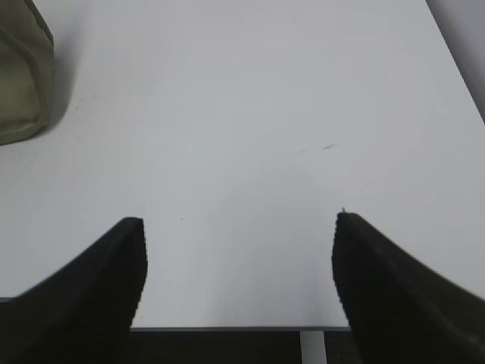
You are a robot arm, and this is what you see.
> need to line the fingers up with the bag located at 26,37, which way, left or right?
left
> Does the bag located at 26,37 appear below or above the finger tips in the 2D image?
Above.
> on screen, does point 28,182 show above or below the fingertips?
Above.
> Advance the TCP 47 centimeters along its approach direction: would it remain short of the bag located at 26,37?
Nope.
